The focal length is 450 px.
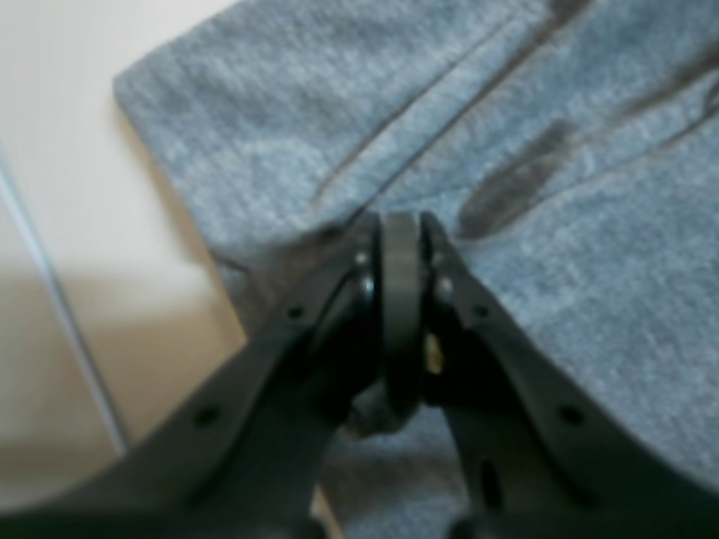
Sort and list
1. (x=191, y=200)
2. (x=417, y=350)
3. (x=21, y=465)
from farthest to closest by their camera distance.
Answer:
(x=21, y=465) → (x=191, y=200) → (x=417, y=350)

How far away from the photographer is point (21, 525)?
42mm

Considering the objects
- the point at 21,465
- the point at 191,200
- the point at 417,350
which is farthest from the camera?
the point at 21,465

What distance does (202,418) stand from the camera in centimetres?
6.5

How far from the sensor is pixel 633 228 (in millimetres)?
127

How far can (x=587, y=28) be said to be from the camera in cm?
11.5

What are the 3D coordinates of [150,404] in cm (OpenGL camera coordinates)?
(-7.4, -4.8, -16.8)

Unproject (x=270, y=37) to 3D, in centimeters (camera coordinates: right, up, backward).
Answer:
(-2.4, 6.4, -12.7)

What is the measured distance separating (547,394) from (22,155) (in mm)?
177

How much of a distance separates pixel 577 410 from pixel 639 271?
8.7cm

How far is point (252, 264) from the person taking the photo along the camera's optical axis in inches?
5.56

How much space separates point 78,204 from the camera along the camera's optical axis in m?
0.157

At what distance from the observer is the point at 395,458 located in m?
0.151

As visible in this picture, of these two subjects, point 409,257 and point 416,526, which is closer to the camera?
point 409,257

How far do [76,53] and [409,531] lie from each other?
18.9 cm

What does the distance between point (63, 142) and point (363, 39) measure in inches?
4.04

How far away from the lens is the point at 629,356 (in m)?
0.134

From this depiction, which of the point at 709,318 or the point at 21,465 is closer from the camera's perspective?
the point at 709,318

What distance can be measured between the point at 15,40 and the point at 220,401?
153 millimetres

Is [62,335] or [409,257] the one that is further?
[62,335]

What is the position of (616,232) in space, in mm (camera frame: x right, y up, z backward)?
(76, 11, -128)

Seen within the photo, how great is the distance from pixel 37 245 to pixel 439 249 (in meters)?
0.142

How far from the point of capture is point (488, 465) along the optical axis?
0.255 ft
